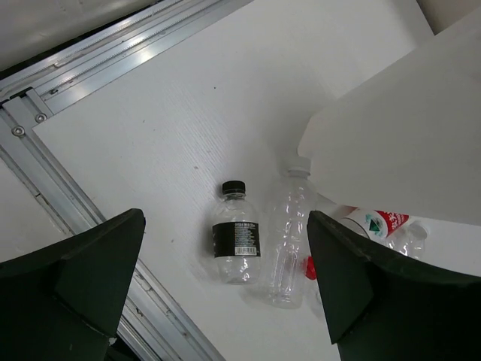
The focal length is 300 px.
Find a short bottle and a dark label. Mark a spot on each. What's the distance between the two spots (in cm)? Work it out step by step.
Short bottle: at (234, 219), depth ≈ 37.2 cm
Dark label: at (236, 238), depth ≈ 36.2 cm
Gap across the image ≈ 2.2 cm
Depth gap = 37.2 - 36.2 = 1.0 cm
Distance = √(gap across the image² + depth gap²) = √(2.2² + 1.0²) = 2.4 cm
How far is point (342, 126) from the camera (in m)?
0.36
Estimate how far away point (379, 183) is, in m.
0.32
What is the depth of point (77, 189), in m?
0.36
